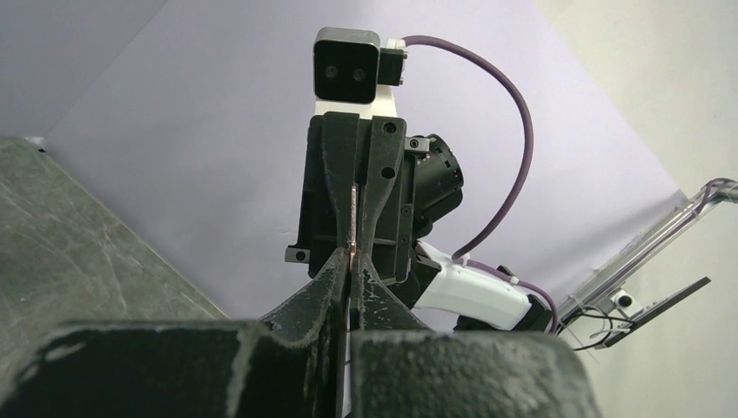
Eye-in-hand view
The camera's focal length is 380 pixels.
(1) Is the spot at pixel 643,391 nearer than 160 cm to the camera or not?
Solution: yes
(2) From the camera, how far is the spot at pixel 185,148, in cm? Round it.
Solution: 74 cm
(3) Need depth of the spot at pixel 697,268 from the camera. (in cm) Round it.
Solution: 103 cm
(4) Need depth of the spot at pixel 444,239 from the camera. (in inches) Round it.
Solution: 32 in
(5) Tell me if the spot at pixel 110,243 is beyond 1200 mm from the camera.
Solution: no
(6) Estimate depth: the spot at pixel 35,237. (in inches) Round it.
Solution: 21 in
